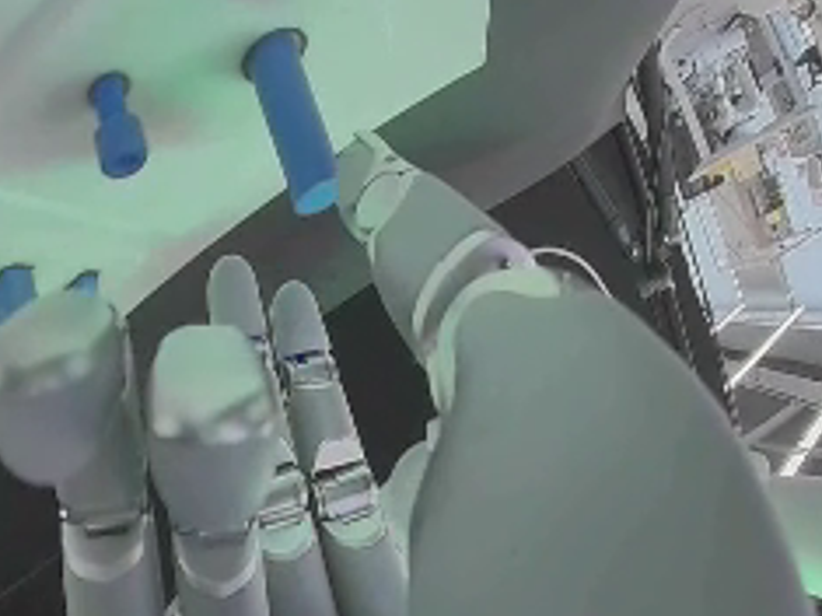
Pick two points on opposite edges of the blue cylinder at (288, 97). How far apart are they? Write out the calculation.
True size ≈ 4.6 cm
Opposite edges: (269, 37), (325, 206)
Size in pixels = sqrt((325 - 269)^2 + (206 - 37)^2) = 178 px
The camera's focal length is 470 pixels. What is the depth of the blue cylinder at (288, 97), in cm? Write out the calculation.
Distance = focal length * true size / size in pixels = 470 * 4.6 / 178 = 12.1 cm
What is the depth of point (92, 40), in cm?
8.3
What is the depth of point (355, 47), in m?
0.15
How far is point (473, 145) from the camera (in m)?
0.34
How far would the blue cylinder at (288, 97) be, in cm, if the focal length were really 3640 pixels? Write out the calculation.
Distance = focal length * true size / size in pixels = 3640 * 4.6 / 178 = 94.1 cm
